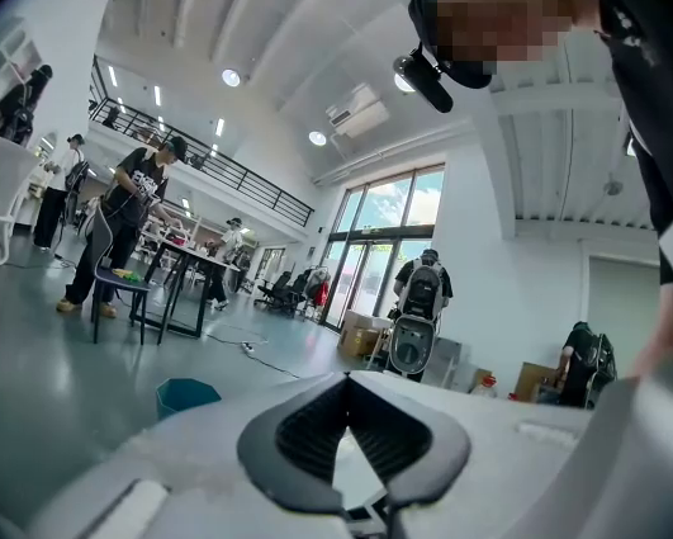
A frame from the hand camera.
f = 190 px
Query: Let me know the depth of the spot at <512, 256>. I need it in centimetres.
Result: 203
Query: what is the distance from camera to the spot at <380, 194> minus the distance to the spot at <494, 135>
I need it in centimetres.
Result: 375
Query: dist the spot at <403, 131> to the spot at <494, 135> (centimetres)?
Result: 396
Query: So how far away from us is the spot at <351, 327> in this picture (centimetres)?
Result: 301
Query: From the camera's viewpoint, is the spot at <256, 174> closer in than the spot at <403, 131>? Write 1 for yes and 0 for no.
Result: 0
